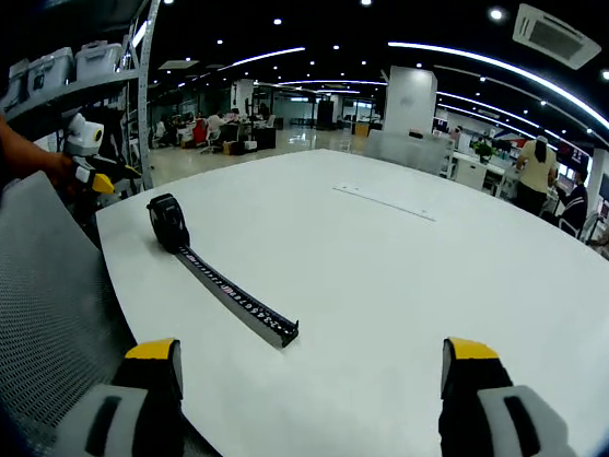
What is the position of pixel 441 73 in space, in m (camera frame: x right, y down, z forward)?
(3.054, -3.568, 3.685)

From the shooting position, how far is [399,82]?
162.40 inches

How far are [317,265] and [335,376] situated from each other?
177mm

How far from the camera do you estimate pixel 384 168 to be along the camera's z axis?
38.47 inches

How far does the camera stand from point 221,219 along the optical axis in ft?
1.48

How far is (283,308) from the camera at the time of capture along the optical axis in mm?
258

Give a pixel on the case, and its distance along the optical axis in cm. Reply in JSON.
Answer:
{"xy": [168, 221], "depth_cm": 32.5}

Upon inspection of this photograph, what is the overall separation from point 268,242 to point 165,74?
6.92 m

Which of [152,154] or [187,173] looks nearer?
[187,173]

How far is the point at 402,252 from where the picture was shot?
37.8 cm

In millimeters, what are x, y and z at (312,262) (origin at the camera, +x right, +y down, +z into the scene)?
(11, 51, 341)

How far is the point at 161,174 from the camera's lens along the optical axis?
3.24 meters

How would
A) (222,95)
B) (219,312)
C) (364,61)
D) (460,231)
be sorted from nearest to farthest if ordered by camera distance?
(219,312), (460,231), (364,61), (222,95)

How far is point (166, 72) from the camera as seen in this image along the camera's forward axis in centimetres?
429.9

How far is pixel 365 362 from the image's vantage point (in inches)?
7.69

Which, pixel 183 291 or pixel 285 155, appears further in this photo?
pixel 285 155

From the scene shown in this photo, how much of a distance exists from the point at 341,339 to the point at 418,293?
13.9 cm

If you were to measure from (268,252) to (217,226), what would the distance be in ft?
0.44
